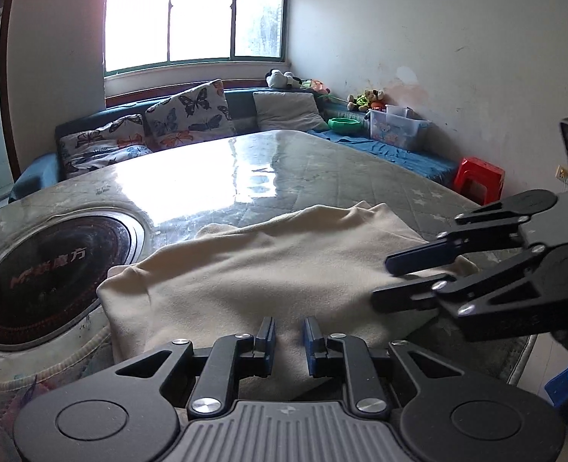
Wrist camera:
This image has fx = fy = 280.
(1) Find the depth of the round black cooktop. Write not visible for anything that's not in the picture.
Solution: 23.2 centimeters.
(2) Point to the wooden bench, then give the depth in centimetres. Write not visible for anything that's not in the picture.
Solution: not visible
